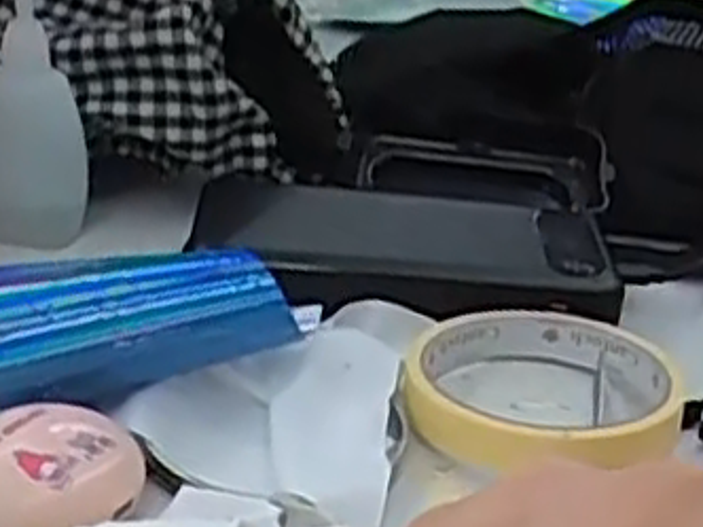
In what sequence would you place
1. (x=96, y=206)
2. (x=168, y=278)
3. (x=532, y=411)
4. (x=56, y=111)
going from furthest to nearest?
(x=96, y=206)
(x=56, y=111)
(x=532, y=411)
(x=168, y=278)

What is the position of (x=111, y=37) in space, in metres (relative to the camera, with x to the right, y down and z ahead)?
(-0.090, -0.085, 0.494)

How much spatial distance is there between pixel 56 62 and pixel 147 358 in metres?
0.16

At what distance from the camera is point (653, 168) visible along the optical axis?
578 millimetres

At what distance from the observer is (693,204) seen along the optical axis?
22.04 inches

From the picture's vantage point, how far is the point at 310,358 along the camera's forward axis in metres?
0.42

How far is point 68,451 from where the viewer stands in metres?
0.34

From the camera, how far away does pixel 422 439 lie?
1.324 feet

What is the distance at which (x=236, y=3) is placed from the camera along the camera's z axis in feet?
1.78

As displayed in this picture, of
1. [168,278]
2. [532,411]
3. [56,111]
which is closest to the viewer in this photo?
[168,278]

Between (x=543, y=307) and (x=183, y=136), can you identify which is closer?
(x=543, y=307)

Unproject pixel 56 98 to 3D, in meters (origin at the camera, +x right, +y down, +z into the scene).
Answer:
(-0.108, -0.060, 0.483)

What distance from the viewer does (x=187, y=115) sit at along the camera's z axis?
1.660ft

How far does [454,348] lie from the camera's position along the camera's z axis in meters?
0.45

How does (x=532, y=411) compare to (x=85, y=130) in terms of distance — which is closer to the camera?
(x=532, y=411)

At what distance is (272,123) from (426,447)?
7.22 inches

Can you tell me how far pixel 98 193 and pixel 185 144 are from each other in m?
0.05

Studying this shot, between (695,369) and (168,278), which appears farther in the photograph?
(695,369)

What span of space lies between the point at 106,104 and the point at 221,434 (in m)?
0.16

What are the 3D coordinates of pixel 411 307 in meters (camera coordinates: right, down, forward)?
(0.021, 0.016, 0.463)

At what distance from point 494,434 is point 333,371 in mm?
64

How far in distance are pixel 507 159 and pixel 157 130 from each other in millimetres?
157

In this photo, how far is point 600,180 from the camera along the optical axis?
546mm
